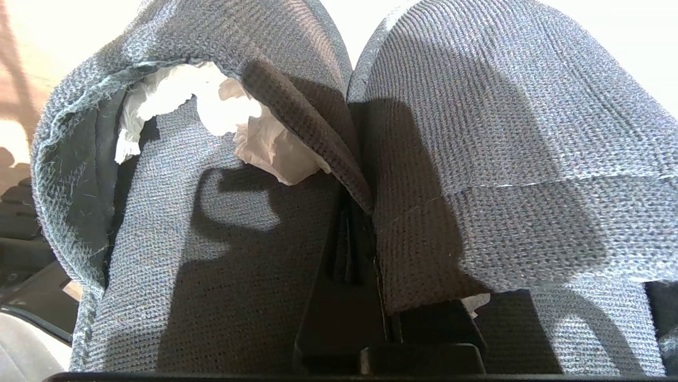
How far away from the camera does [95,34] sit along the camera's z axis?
380 millimetres

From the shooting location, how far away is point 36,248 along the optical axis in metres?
0.29

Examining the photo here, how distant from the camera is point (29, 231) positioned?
1.071 feet

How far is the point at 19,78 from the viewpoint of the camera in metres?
0.40
